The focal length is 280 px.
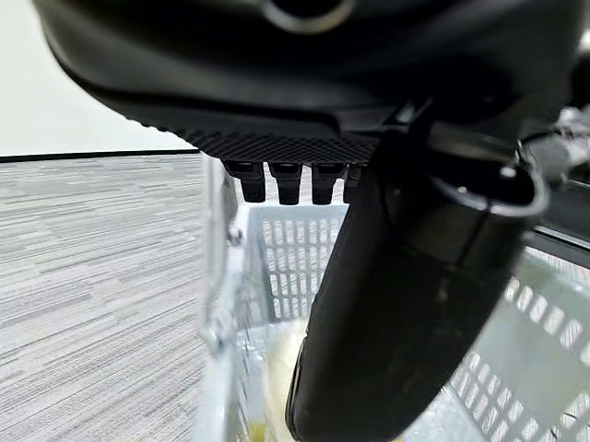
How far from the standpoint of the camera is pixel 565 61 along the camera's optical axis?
2.08 inches

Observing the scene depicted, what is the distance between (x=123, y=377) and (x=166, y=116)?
0.843 m

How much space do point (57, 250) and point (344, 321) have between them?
146.6 centimetres

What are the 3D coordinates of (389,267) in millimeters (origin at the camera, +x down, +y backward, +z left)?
(8, -63, -18)

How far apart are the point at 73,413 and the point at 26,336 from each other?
0.304 meters

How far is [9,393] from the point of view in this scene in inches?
23.67

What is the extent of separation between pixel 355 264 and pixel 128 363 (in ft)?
2.860

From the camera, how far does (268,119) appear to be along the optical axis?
6.5cm

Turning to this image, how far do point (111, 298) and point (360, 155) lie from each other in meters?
1.111

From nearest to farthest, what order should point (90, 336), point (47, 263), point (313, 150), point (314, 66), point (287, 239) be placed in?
point (314, 66), point (313, 150), point (287, 239), point (90, 336), point (47, 263)

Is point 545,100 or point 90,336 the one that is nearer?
point 545,100

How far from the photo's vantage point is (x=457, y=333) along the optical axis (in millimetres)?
65

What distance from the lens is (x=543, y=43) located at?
1.87 inches

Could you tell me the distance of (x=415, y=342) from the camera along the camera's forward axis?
6.8 centimetres

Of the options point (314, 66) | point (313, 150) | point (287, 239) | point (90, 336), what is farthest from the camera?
point (90, 336)

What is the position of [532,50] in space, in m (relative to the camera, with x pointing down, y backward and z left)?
(-0.031, -0.047, -0.037)

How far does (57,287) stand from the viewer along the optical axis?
93.1 centimetres

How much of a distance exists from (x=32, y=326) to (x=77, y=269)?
12.49 inches

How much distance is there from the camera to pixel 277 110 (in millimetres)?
62

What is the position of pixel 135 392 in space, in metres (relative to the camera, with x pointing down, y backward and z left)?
(0.373, -0.657, 0.410)

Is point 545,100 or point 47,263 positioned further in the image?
point 47,263

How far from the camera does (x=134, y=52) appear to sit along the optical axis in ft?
0.160
